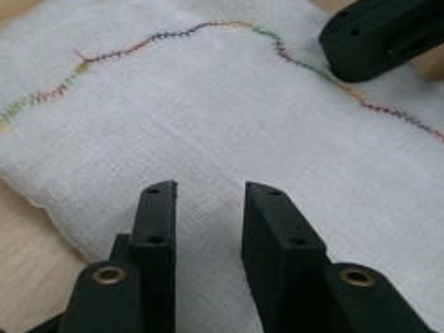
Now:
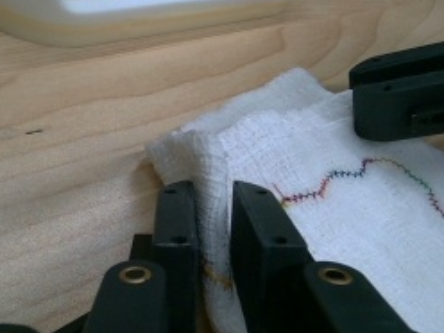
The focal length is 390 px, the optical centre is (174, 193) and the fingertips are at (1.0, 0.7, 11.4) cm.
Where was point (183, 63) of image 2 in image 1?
[2, 1]
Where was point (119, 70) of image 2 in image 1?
out of view
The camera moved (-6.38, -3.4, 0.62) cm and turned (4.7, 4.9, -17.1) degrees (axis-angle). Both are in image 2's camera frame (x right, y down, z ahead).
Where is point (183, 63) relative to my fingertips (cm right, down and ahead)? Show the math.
Same point in image 1: (2, 1)
Lens distortion: small
Corrected for the turn = (2, 1) rotated by (-4.7, -4.9, 17.1) degrees = (29, -13)
Parallax in x = 29 - 183 = -154 px
Pixels from centre = 29 - 174 = -145 px
Depth = (focal length * move right - pixels from centre * move ahead) / parallax = (390 * (-6.38) - (-145) * 0.62) / (-154) = (-2488.2 - (-89.9)) / (-154) = -2398.3 / (-154) = 15.6 cm
Right of the camera = (x - centre x) * depth / focal length = (183 - 174) * 15.6 / 390 = 0.4 cm
Down from the camera = (y - centre y) * depth / focal length = (63 - 193) * 15.6 / 390 = -5.2 cm
Offset = (right, down, depth) - fingertips = (0.4, -5.2, 15.6) - (1.0, 0.7, 11.4) = (-0.6, -5.9, 4.2) cm
Would the fingertips close on that exact spot? no
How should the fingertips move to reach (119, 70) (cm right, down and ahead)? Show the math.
Same point in image 1: out of view, so can't triangulate
Depth by eye: about 14.1 cm
Right of the camera = (x - centre x) * depth / focal length = (119 - 174) * 14.1 / 390 = -2.0 cm
Down from the camera = (y - centre y) * depth / focal length = (70 - 193) * 14.1 / 390 = -4.4 cm
Offset = (right, down, depth) - fingertips = (-2.0, -4.4, 14.1) - (1.0, 0.7, 11.4) = (-3.0, -5.1, 2.7) cm
Would the fingertips close on that exact spot? no
